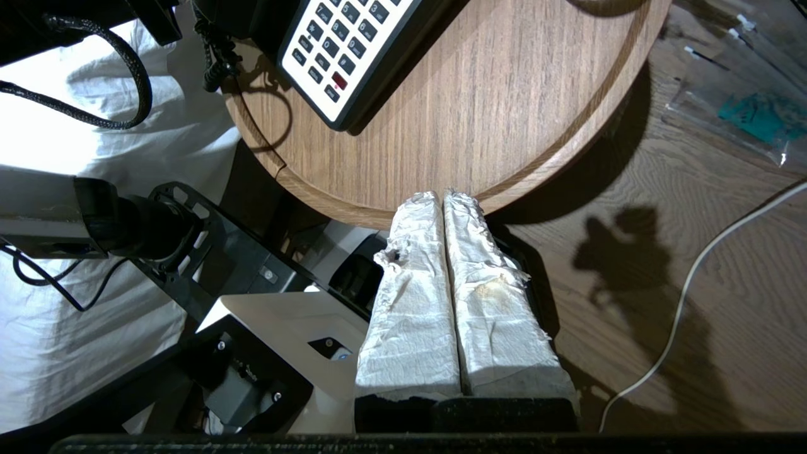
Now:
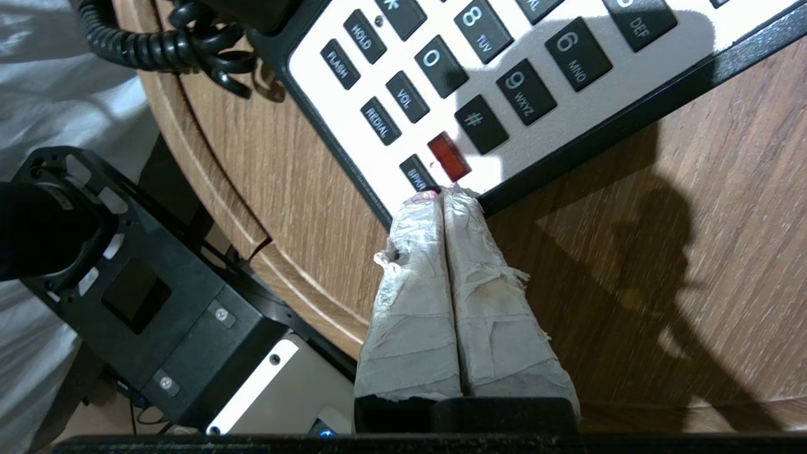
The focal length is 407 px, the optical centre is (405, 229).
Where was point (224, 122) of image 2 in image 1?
[262, 111]
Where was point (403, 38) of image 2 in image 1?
[317, 40]
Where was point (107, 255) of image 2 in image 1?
[196, 245]
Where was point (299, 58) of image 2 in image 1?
[285, 60]
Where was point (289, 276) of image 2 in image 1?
[296, 180]
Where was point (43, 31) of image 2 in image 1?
[168, 111]
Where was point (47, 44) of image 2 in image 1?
[169, 119]
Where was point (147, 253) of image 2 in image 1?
[221, 241]
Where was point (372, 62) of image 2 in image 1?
[309, 52]
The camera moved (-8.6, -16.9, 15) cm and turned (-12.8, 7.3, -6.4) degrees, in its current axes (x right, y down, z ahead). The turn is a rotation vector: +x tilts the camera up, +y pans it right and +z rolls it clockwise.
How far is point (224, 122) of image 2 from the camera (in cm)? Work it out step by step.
Match in image 1: (262, 111)
Lens distortion: small
With the camera's turn undone = (262, 111) rotated by (12.8, -7.3, 6.4) degrees = (204, -29)
Disparity in y = -29 - 122 = -151 px
Pixels from centre = -29 - 229 = -258 px
Depth = (focal length · move down - pixels from centre · move ahead) / disparity = (407 · (-16.9) - (-258) · 15) / (-151) = (-6878.3 - (-3870)) / (-151) = -3008.3 / (-151) = 19.9 cm
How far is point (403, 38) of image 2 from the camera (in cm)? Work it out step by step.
Match in image 1: (317, 40)
Lens distortion: small
With the camera's turn undone = (317, 40) rotated by (12.8, -7.3, 6.4) degrees = (275, -110)
Disparity in y = -110 - 38 = -148 px
Pixels from centre = -110 - 229 = -339 px
Depth = (focal length · move down - pixels from centre · move ahead) / disparity = (407 · (-16.9) - (-339) · 15) / (-148) = (-6878.3 - (-5085)) / (-148) = -1793.3 / (-148) = 12.1 cm
